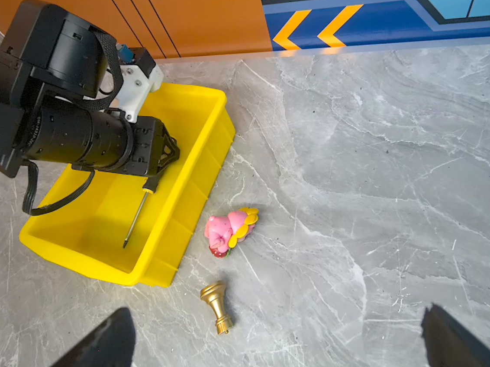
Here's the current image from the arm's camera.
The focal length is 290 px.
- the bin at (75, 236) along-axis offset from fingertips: 25 centimetres
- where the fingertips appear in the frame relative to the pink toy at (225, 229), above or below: below
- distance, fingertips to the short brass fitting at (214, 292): 24 centimetres
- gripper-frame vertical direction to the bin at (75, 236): down
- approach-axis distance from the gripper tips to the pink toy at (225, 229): 20 centimetres
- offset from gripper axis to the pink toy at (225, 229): left 6 centimetres, then down 13 centimetres
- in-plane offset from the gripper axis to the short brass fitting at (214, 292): left 7 centimetres, then down 17 centimetres
